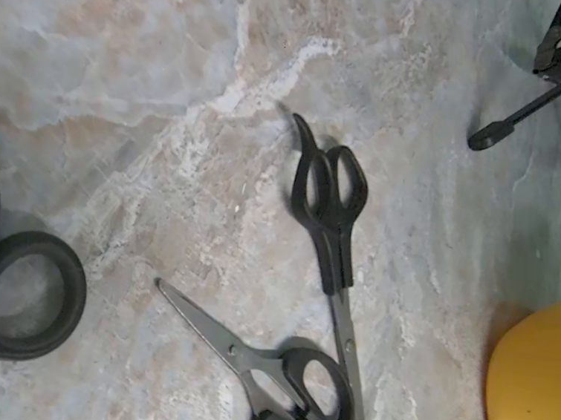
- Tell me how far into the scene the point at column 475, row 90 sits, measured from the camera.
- 38.1 cm, roughly.
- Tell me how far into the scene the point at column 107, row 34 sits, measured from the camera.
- 16.7 cm, roughly.
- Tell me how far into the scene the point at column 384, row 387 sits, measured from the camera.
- 26.7 cm, roughly.
